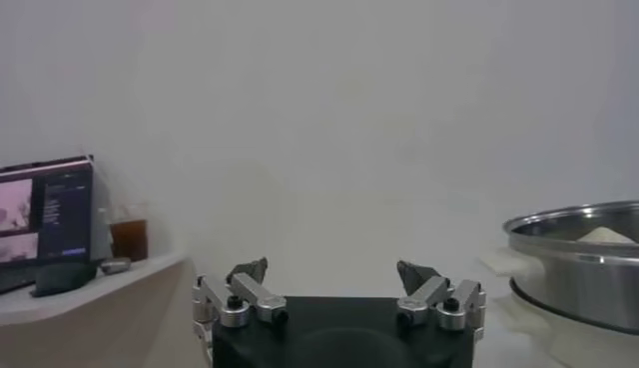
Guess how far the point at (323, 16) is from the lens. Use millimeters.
715 mm.
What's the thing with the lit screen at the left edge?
It looks like an open laptop.
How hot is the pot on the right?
Can't tell its temperature from a photo.
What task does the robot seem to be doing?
Not clear, as the gripper is open and empty, though it may be about to work with the steamer on the right.
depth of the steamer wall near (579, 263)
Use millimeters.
294 mm.
